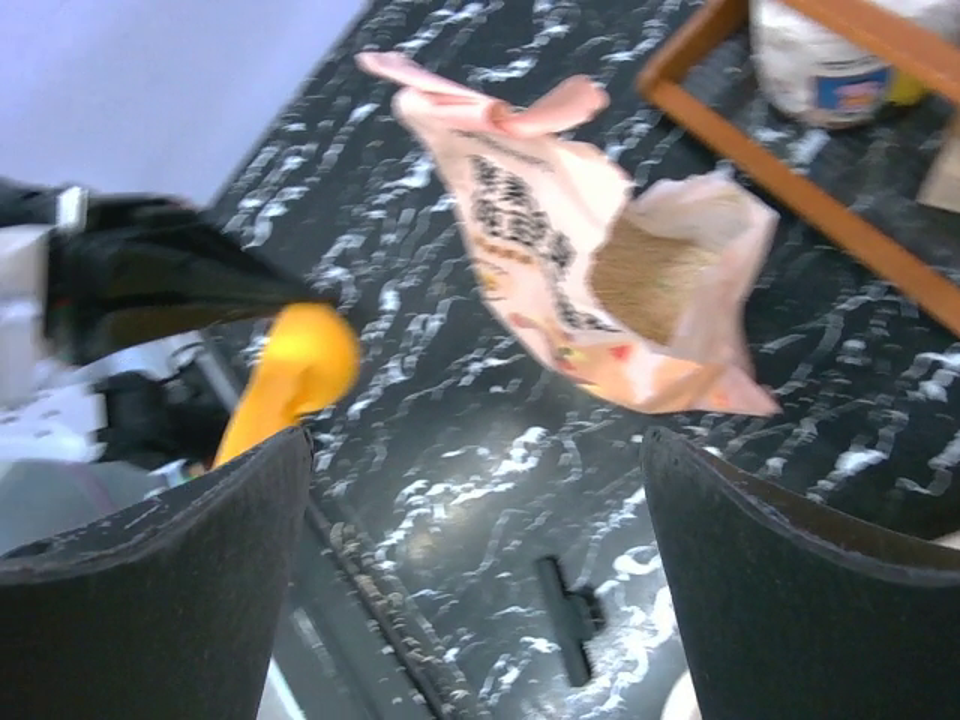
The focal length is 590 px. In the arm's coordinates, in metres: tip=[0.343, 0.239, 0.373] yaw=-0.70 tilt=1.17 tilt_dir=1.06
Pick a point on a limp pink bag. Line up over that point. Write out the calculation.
Limp pink bag: at (542, 198)
Where the gripper would land: (672, 494)
Offset right in the picture ~ -0.026 m
Offset up in the picture ~ 0.151 m
Picture right, in the arm's axes = (cos(yaw), sin(yaw)) = (cos(-0.70), sin(-0.70)) = (0.765, -0.644)
Picture up, in the arm's axes = (-sin(yaw), cos(yaw)) = (0.644, 0.765)
Move = offset right * picture right + offset up * picture up = -0.026 * (0.765, -0.644) + 0.151 * (0.644, 0.765) = (0.077, 0.132) m
New position = tip + move = (0.343, 0.239) + (0.077, 0.132) = (0.420, 0.371) m
Length of the move = sqrt(0.077**2 + 0.132**2) = 0.153 m
Lined up to begin with (within 0.02 m)? 0.153 >= 0.02, so no
